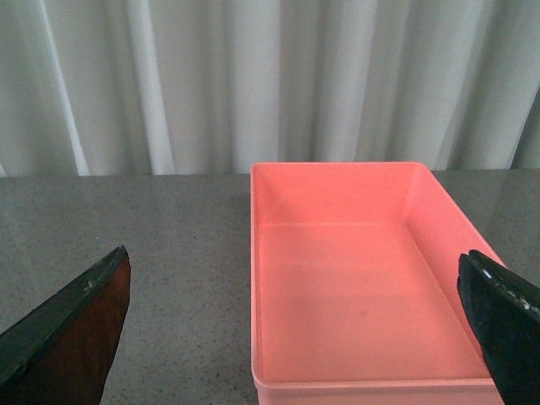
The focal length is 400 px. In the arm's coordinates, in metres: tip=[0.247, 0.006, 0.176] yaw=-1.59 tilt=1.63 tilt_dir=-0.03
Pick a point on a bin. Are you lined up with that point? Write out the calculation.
Bin: pixel (254, 276)
Going straight down, the gripper lands: below the picture
Gap right in the picture ≈ -0.012 m
Gap up in the picture ≈ 0.196 m
Picture right, in the arm's axes = (cos(yaw), sin(yaw)) = (cos(-1.59), sin(-1.59)) = (-0.019, -1.000)
Picture up, in the arm's axes = (-sin(yaw), cos(yaw)) = (1.000, -0.019)
Move = gap right · picture right + gap up · picture up = -0.012 · (-0.019, -1.000) + 0.196 · (1.000, -0.019) = (0.196, 0.008) m
Target = tip + move = (0.247, 0.006) + (0.196, 0.008) = (0.443, 0.014) m
Length of the move = √(0.196² + 0.008²) = 0.196 m
Lined up (within 0.02 m)? 0.196 ≥ 0.02, so no
